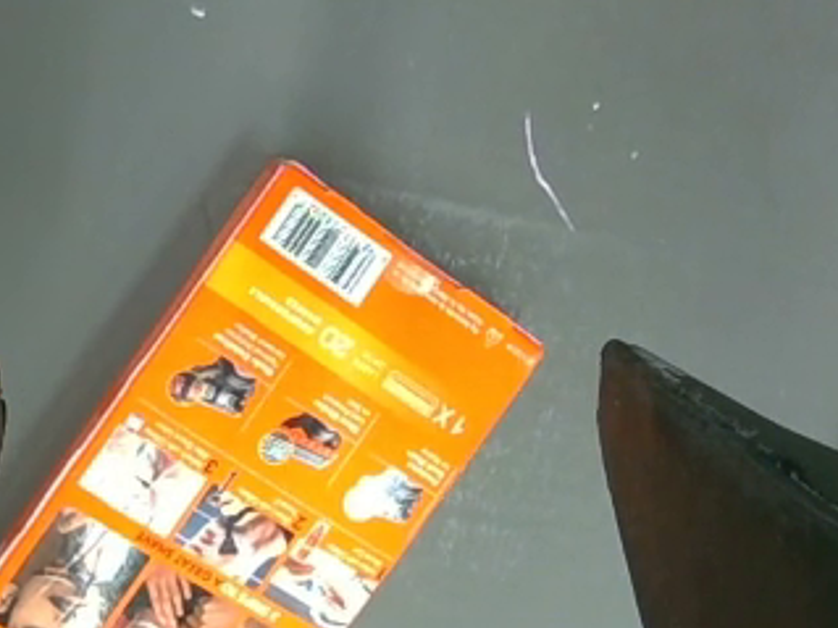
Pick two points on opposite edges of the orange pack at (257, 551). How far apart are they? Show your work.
Real span ≈ 9.8 cm
Endpoints: (87, 430), (351, 617)
Apparent span = √((351 - 87)² + (617 - 430)²) = 324 px
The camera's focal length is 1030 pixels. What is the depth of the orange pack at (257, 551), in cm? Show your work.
Distance from the camera = focal length · real span / apparent span = 1030 · 9.8 / 324 = 31.2 cm
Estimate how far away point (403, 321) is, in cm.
29.9
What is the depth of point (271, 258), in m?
0.290
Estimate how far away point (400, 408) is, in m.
0.302
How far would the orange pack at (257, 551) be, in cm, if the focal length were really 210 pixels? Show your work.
Distance from the camera = focal length · real span / apparent span = 210 · 9.8 / 324 = 6.4 cm
